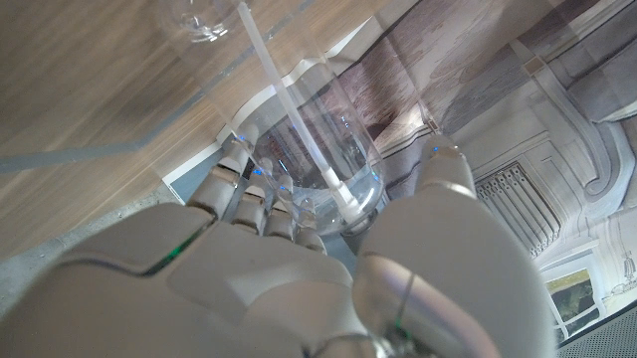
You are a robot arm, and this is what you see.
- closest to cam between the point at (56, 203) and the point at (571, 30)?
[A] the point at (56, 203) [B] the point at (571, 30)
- A
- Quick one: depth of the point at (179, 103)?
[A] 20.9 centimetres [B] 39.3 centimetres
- A
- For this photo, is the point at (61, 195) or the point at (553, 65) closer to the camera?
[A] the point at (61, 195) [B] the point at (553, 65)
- A
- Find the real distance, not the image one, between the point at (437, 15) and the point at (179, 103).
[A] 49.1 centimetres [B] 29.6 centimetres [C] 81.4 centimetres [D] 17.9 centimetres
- A
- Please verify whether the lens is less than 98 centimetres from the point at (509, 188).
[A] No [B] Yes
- B
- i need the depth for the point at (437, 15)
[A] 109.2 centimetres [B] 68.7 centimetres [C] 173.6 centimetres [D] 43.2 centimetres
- D
